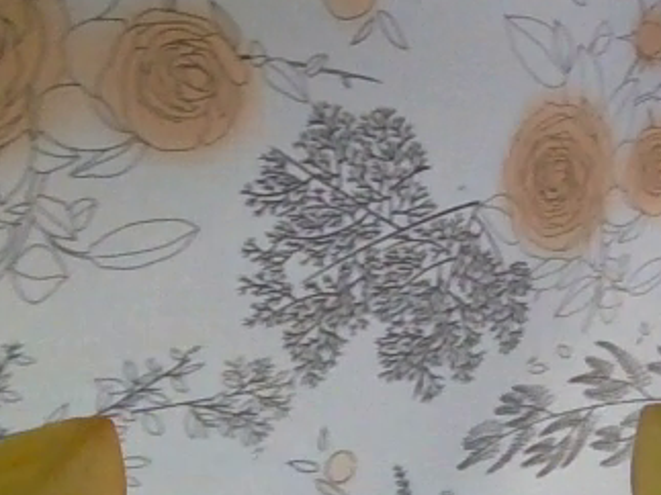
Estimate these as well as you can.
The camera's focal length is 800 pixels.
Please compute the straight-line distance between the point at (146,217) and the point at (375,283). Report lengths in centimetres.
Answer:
5.5 cm
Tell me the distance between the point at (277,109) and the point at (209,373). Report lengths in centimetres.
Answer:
5.3 cm
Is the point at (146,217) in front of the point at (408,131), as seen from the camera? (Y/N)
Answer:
Y
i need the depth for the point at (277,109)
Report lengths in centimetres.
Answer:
15.9 cm
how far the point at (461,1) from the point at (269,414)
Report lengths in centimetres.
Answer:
10.1 cm
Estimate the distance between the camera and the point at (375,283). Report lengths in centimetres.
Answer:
17.8 cm
